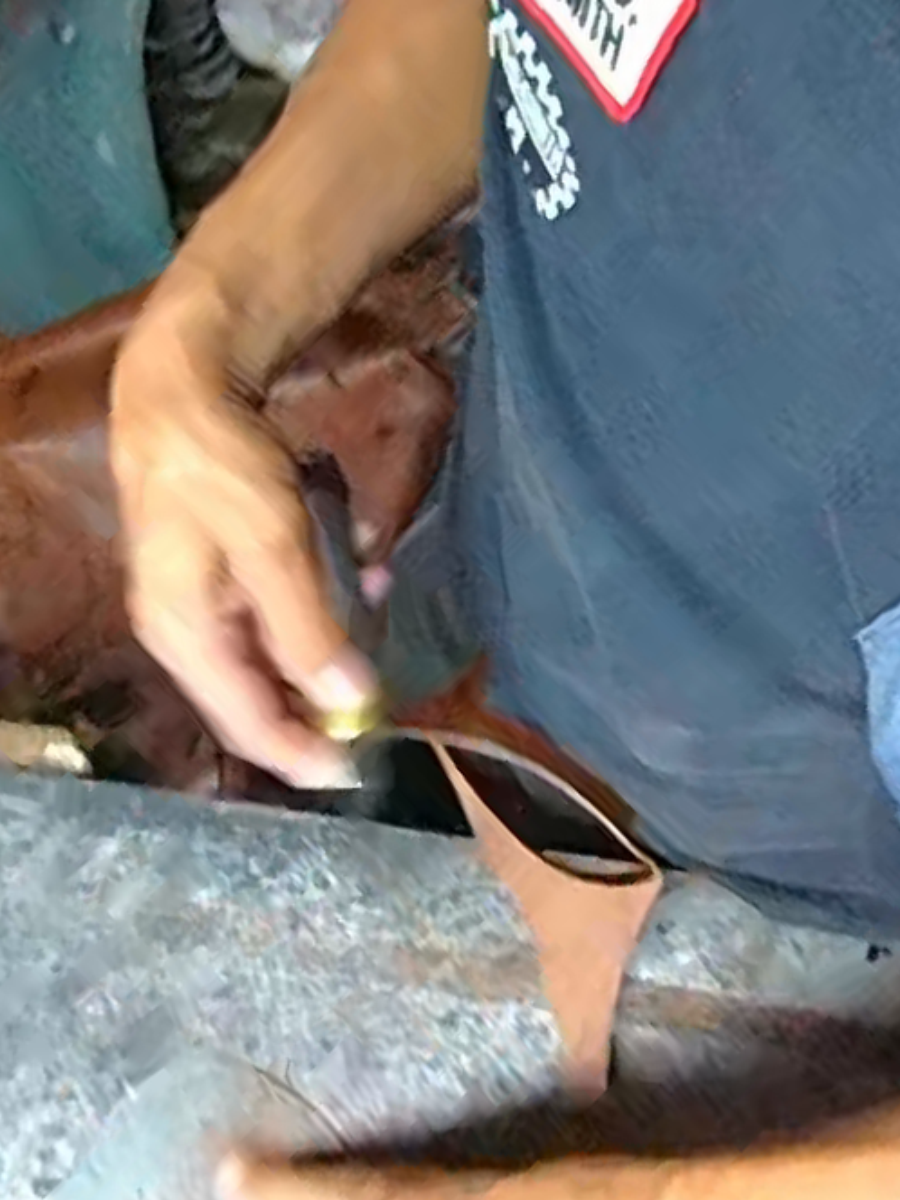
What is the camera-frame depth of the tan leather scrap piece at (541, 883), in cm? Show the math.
Edge pixels: (420, 700), (603, 1092)
Physical size across the view ~ 17.2 cm
Size in pixels = sqrt((603 - 420)**2 + (1092 - 700)**2) = 433 px
Focal length ~ 1090 px
Distance = focal length * physical size / size in pixels = 1090 * 17.2 / 433 = 43.3 cm
